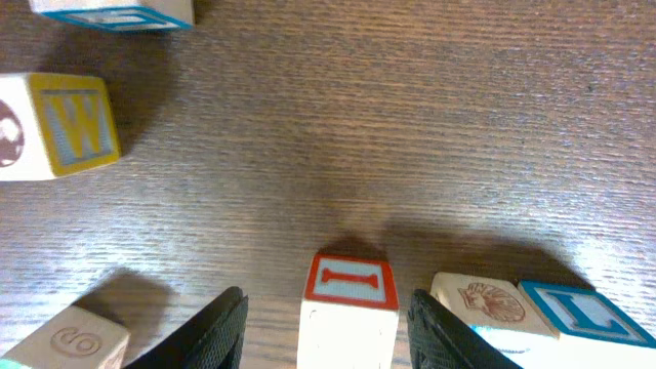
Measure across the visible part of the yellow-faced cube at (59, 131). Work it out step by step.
Real size ≈ 3.1 cm
Endpoints: (59, 74), (59, 176)
Size in pixels = 176 − 74 = 102 px
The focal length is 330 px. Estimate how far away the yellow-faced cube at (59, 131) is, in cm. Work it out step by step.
Depth = focal length × real size ÷ size in pixels = 330 × 3.1 ÷ 102 = 10.0 cm
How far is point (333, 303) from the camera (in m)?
0.098
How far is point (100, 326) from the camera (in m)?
0.142
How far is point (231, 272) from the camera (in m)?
0.133
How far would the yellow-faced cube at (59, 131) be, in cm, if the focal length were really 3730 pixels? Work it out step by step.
Depth = focal length × real size ÷ size in pixels = 3730 × 3.1 ÷ 102 = 113.4 cm
